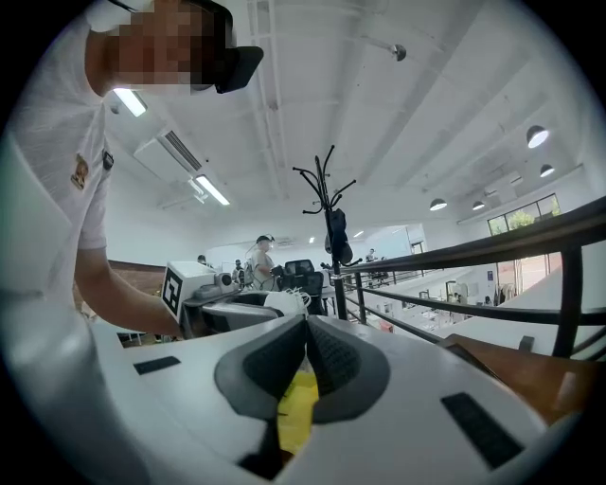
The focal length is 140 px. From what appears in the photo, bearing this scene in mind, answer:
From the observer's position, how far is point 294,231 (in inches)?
208.90

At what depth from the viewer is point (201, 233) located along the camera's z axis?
4.78 m

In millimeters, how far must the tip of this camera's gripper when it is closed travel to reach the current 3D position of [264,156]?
3734

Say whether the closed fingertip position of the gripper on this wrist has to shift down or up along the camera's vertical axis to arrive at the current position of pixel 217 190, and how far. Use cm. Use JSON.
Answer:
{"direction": "up", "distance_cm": 134.7}

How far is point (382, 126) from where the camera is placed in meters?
2.63

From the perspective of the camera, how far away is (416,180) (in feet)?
14.38

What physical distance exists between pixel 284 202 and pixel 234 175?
2.08 metres

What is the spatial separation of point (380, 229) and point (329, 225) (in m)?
6.36

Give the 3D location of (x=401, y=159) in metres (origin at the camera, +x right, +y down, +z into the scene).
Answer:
(3.095, -2.662, 3.637)

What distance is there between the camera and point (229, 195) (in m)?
4.21

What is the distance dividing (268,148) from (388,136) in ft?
10.19

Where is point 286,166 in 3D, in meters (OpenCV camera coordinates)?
(-0.458, -2.048, 3.506)

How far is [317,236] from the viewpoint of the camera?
539.3 cm

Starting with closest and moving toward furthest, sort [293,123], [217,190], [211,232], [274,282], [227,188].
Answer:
[274,282] → [293,123] → [217,190] → [227,188] → [211,232]

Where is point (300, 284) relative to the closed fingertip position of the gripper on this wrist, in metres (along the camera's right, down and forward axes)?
(-0.034, 0.503, 1.760)

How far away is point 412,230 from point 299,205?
5573 millimetres

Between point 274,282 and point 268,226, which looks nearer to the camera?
point 274,282

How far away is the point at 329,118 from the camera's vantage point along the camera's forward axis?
247.7cm

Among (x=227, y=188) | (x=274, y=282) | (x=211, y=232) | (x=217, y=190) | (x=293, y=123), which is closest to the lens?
(x=274, y=282)

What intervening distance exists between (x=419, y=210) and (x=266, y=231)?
654.7 centimetres

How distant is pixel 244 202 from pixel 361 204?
443.8 cm

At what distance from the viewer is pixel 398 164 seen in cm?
387.0

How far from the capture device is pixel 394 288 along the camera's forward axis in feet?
15.78

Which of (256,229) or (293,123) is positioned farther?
(256,229)

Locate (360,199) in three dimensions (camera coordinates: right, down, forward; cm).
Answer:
(218.1, -169.0, 515.5)

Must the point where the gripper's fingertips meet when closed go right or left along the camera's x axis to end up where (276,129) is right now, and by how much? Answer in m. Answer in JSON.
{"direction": "left", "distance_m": 0.558}
